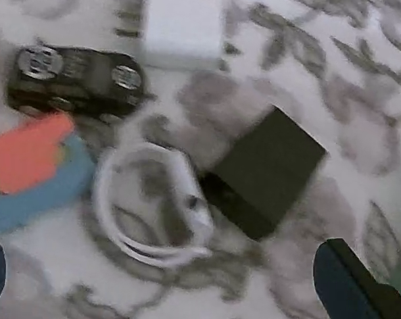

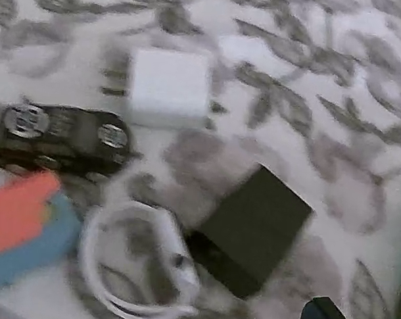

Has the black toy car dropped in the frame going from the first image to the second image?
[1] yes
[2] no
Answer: [1]
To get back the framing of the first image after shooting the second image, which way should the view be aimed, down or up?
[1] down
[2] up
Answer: [1]
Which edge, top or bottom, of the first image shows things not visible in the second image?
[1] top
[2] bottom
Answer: [2]
